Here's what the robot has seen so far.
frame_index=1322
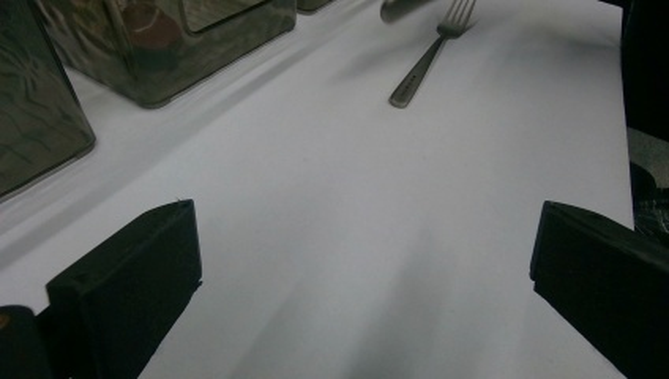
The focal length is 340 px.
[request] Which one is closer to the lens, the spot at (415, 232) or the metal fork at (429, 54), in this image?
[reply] The spot at (415, 232).
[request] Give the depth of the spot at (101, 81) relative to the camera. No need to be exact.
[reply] 8 inches.
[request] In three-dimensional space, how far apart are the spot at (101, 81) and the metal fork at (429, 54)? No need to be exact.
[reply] 9 inches.
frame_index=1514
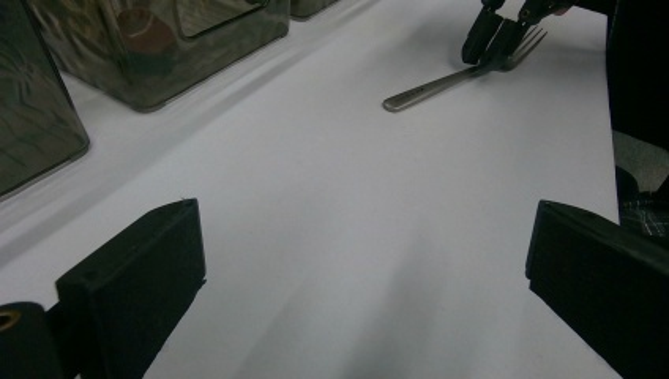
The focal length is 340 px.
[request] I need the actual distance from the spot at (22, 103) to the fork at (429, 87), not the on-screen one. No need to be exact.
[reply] 9 inches.
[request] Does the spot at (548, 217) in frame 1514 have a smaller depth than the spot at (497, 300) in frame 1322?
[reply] Yes.
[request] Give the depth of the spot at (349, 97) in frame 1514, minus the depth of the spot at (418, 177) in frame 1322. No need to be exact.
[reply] 2 inches.
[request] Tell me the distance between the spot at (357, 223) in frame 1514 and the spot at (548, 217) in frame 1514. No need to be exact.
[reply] 4 inches.
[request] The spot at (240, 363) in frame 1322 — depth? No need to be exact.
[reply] 5 inches.
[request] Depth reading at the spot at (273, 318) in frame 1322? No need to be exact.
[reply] 5 inches.
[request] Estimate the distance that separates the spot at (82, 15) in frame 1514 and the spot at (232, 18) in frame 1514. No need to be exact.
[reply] 3 inches.
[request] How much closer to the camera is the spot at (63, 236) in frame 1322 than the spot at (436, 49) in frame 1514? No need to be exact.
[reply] 7 inches.
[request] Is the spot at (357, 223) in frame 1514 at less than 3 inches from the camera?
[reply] No.
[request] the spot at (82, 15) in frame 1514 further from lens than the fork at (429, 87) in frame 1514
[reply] No.
